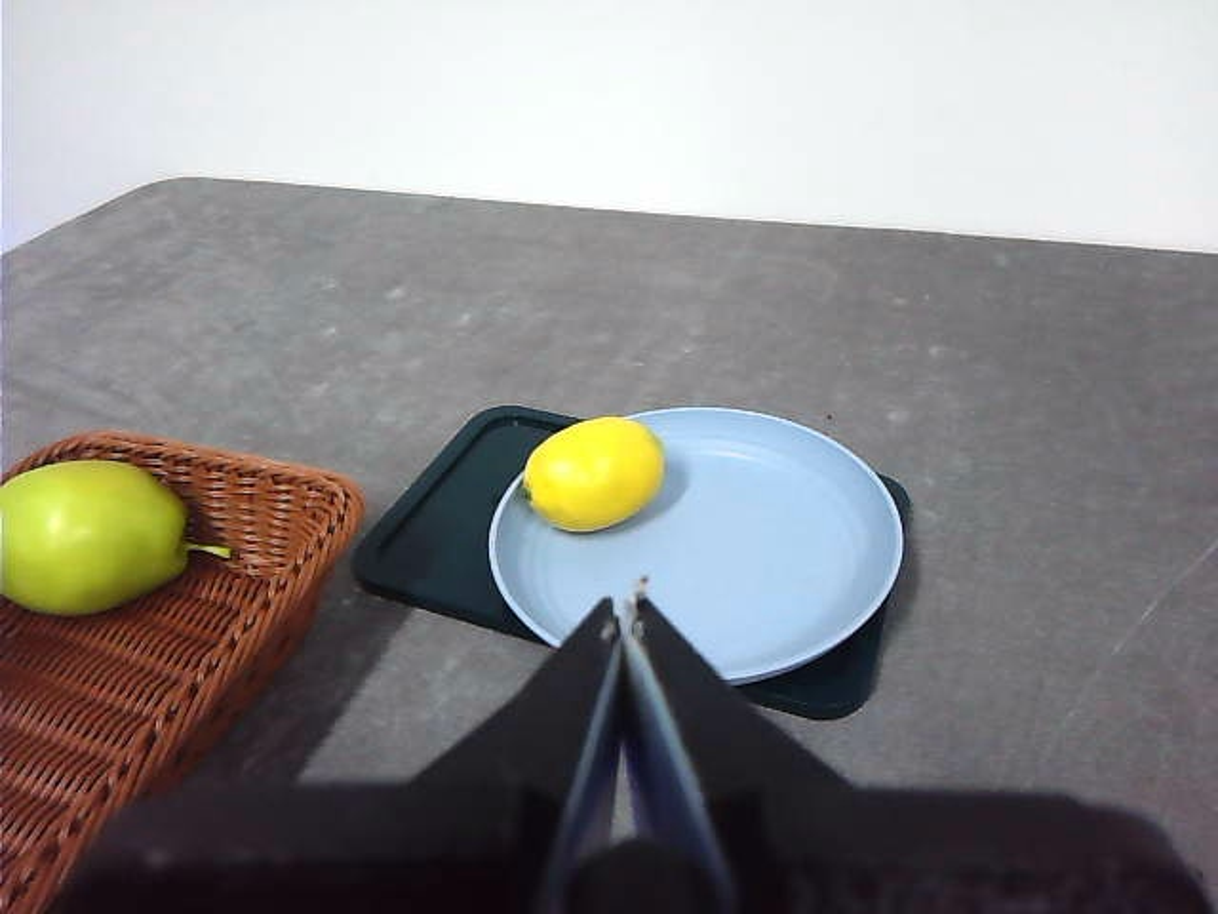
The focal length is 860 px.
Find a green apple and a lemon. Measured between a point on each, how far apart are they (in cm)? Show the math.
Green apple: pixel (90, 528), depth ~ 38.6 cm
Lemon: pixel (594, 475), depth ~ 42.0 cm
Gap across the image ~ 22.5 cm
Depth gap = 42.0 - 38.6 = 3.4 cm
Straight-line distance = sqrt(gap across the image**2 + depth gap**2) = sqrt(22.5**2 + 3.4**2) = 22.8 cm
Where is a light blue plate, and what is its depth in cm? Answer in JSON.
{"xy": [767, 541], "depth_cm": 43.7}
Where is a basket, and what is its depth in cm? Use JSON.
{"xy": [117, 699], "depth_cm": 38.1}
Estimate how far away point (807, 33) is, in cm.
68.2
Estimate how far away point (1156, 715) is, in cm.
35.5
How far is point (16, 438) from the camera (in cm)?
57.1
